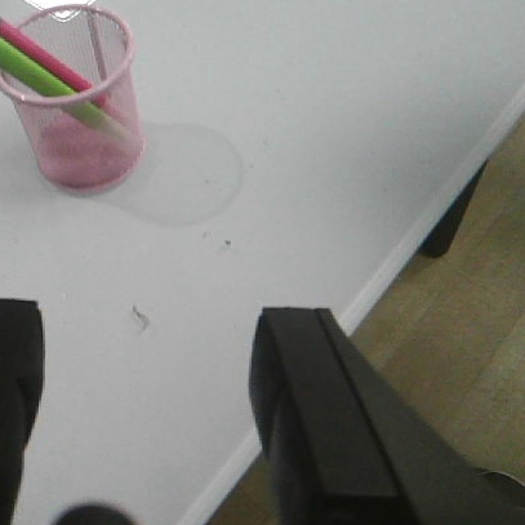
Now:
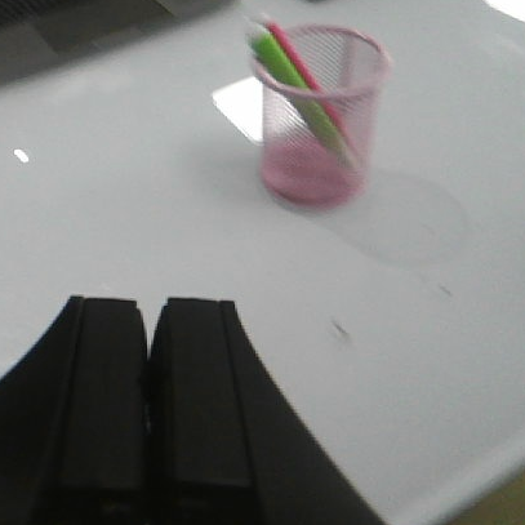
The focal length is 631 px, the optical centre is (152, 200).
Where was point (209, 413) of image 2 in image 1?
on the gripper
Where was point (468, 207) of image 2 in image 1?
[238, 148]
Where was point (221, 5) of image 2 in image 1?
out of view
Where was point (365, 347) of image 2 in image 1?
[169, 328]
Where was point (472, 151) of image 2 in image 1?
[234, 85]
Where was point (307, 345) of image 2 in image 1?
[116, 343]
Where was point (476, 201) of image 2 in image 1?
[244, 140]
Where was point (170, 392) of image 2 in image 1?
on the gripper
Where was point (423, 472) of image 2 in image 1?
[237, 439]
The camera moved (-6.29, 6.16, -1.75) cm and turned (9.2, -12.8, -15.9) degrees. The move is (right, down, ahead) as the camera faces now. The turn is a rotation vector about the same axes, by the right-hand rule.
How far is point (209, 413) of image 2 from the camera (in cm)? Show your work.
Match in image 1: it moves with the camera, so can't triangulate
Depth by eye ≈ 8.3 cm
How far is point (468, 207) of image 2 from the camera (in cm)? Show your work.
Match in image 1: (238, 148)
Lens distortion: small
Corrected for the turn = (238, 148) rotated by (-9.2, 12.8, 15.9) degrees = (385, 296)
Parallax in y = 296 - 207 = 89 px
Pixels from centre = 296 - 200 = 96 px
Depth = (focal length · move down - pixels from centre · move ahead) / parallax = (631 · 6.16 - 96 · (-1.75)) / 89 = (3886.96 - (-168)) / 89 = 4054.96 / 89 = 45.6 cm
